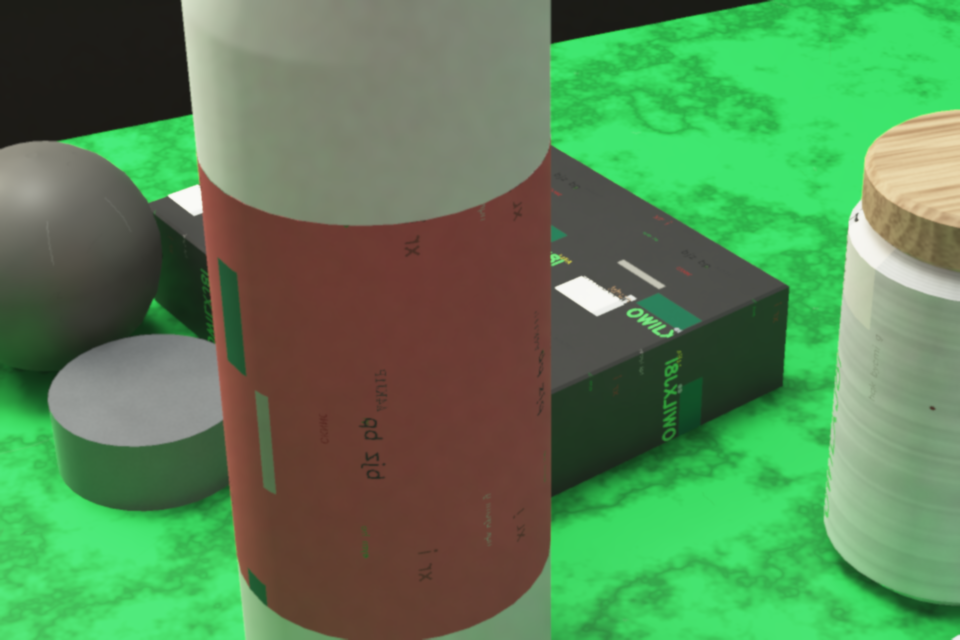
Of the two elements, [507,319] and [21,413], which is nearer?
[507,319]

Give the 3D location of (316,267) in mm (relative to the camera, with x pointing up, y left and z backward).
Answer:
(11, 33, -445)

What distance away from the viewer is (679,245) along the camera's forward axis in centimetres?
65.0

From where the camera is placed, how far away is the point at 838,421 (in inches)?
22.08

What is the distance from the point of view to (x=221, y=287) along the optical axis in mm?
468

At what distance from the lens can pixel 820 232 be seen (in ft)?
2.382

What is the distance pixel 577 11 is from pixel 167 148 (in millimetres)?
305

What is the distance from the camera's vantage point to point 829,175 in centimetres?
75.9

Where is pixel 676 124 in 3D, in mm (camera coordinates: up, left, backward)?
(71, -71, -792)

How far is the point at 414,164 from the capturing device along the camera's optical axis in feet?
1.417

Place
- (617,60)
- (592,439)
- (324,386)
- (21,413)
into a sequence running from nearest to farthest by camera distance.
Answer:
(324,386) → (592,439) → (21,413) → (617,60)

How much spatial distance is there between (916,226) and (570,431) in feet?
0.422

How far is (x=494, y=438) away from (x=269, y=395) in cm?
5.0

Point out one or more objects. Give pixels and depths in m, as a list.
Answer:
- ball [70, 254]: 0.623 m

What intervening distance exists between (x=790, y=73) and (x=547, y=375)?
0.363m

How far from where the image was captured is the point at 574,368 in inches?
23.46

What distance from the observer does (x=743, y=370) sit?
63.5cm

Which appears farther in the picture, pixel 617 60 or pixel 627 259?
pixel 617 60
